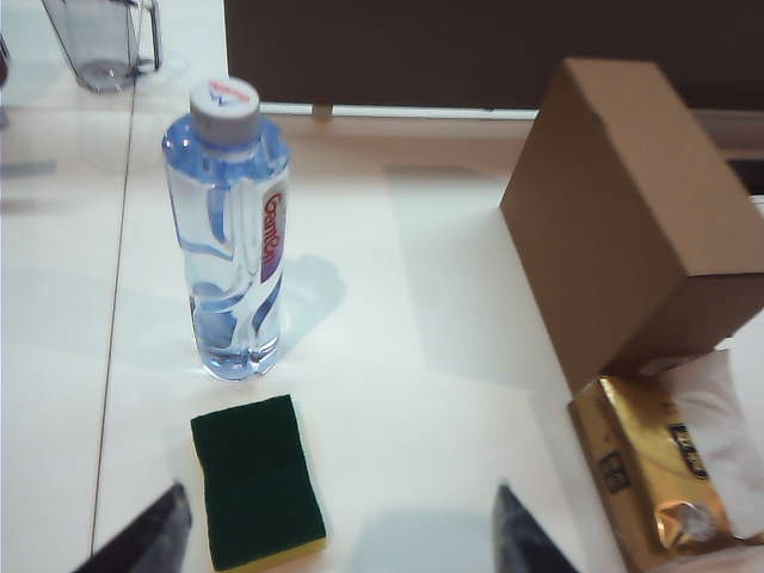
From the middle of the image, which direction, left or right, should a sideways sweep go so that it reaches the border having never met the sponge?
right
In the unaltered camera image, is the sponge to the left or right of the gripper?
left
